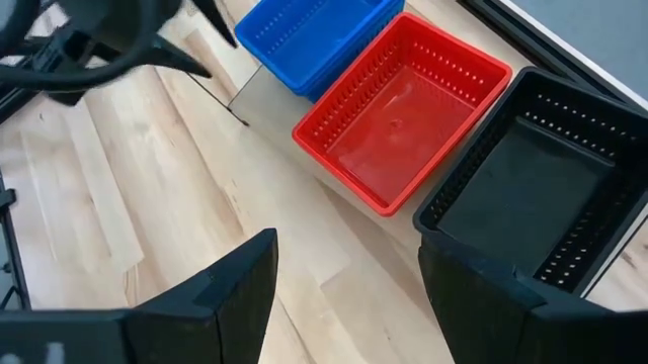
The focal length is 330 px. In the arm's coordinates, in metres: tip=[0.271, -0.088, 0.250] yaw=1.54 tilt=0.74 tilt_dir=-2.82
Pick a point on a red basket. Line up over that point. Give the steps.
Red basket: pixel (381, 129)
Spot straight below the gripper: (408, 278)
Gap right in the picture ≈ -0.013 m
Gap up in the picture ≈ 0.147 m
Picture right, in the arm's axes = (cos(yaw), sin(yaw)) = (cos(1.54), sin(1.54)) = (0.031, 1.000)
Picture up, in the arm's axes = (-sin(yaw), cos(yaw)) = (-1.000, 0.031)
Move = gap right × picture right + gap up × picture up = -0.013 × (0.031, 1.000) + 0.147 × (-1.000, 0.031) = (-0.147, -0.008) m
Target = tip + move = (0.271, -0.088) + (-0.147, -0.008) = (0.124, -0.096) m
Length of the move = √((-0.147)² + (-0.008)²) = 0.147 m
Lined up before moving (within 0.02 m)? 0.147 ≥ 0.02, so no
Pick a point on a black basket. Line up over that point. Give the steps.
Black basket: pixel (539, 198)
Spot straight below the gripper: (408, 278)
Gap right in the picture ≈ 0.118 m
Gap up in the picture ≈ 0.062 m
Picture right, in the arm's axes = (cos(yaw), sin(yaw)) = (cos(1.54), sin(1.54)) = (0.031, 1.000)
Picture up, in the arm's axes = (-sin(yaw), cos(yaw)) = (-1.000, 0.031)
Move = gap right × picture right + gap up × picture up = 0.118 × (0.031, 1.000) + 0.062 × (-1.000, 0.031) = (-0.058, 0.120) m
Target = tip + move = (0.271, -0.088) + (-0.058, 0.120) = (0.213, 0.032) m
Length of the move = √((-0.058)² + 0.120²) = 0.133 m
Lined up before moving (within 0.02 m)? 0.133 ≥ 0.02, so no
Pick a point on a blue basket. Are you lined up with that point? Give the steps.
Blue basket: pixel (307, 35)
Spot straight below the gripper: (408, 278)
Gap right in the picture ≈ -0.093 m
Gap up in the picture ≈ 0.282 m
Picture right, in the arm's axes = (cos(yaw), sin(yaw)) = (cos(1.54), sin(1.54)) = (0.031, 1.000)
Picture up, in the arm's axes = (-sin(yaw), cos(yaw)) = (-1.000, 0.031)
Move = gap right × picture right + gap up × picture up = -0.093 × (0.031, 1.000) + 0.282 × (-1.000, 0.031) = (-0.285, -0.084) m
Target = tip + move = (0.271, -0.088) + (-0.285, -0.084) = (-0.014, -0.172) m
Length of the move = √((-0.285)² + (-0.084)²) = 0.297 m
Lined up (within 0.02 m)? 0.297 ≥ 0.02, so no
